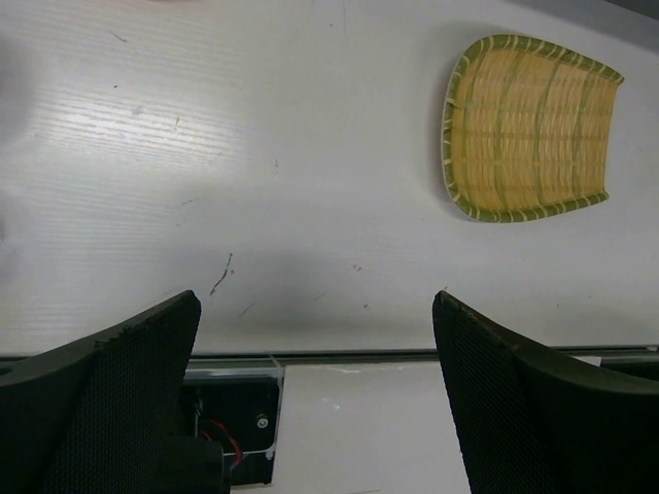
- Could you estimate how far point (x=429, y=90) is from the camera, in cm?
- Roughly 37.2 cm from the viewpoint.
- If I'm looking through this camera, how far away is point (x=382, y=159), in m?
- Estimated at 0.370 m.
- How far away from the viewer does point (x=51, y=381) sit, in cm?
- Somewhere near 7.0 cm.
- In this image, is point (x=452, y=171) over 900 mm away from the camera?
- Nope
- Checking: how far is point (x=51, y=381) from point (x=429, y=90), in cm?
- Just about 37.4 cm.
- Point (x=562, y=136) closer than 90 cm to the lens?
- Yep
